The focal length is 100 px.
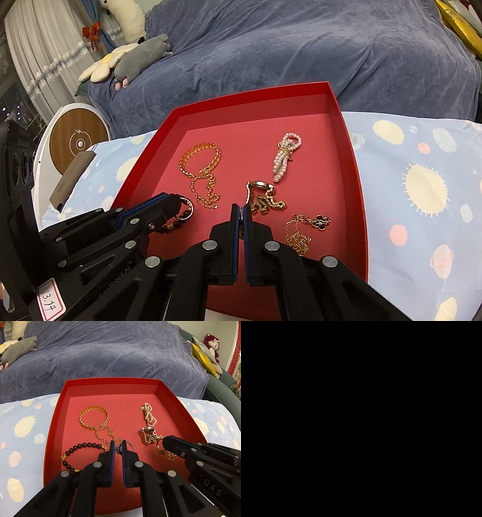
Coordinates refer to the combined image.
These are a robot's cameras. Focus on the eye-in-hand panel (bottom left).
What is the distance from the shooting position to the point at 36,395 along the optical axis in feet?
1.91

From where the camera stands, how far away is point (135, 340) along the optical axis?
80.7 centimetres

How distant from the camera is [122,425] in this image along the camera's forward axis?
0.20 m

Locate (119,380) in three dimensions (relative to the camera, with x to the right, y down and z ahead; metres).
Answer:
(-0.002, -0.092, 0.237)

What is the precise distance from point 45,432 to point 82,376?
20.66 inches

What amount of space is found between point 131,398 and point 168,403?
0.308ft

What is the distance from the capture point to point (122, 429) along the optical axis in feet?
0.65

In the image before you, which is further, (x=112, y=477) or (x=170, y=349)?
(x=170, y=349)

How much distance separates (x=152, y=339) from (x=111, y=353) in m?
0.63

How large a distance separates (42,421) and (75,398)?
97 mm

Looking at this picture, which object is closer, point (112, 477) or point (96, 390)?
point (112, 477)

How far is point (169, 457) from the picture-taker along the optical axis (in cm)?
16.5

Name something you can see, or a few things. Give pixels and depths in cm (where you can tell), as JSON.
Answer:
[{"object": "silver ring", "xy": [130, 446]}, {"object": "gold ring", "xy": [159, 445]}, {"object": "gold chain", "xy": [100, 429]}, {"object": "red box", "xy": [115, 382], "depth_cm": 23.8}]

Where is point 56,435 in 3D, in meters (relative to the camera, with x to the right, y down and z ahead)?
(-0.098, 0.026, 0.139)

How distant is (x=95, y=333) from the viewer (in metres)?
0.70

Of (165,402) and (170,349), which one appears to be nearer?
(165,402)

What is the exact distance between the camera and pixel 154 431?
0.604ft

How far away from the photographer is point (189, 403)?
30.6 cm
